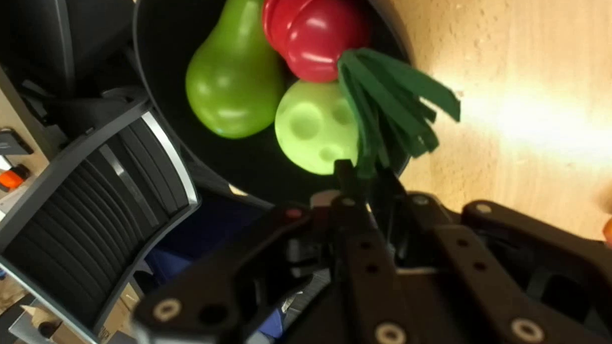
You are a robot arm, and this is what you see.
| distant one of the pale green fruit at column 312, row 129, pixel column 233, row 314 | The pale green fruit at column 312, row 129 |
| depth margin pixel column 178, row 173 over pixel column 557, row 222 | 1016 mm |
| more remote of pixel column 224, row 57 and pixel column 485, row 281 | Pixel column 224, row 57 |
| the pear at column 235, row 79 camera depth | 212 mm |
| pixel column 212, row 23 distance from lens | 224 mm |
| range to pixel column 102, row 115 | 1163 mm |
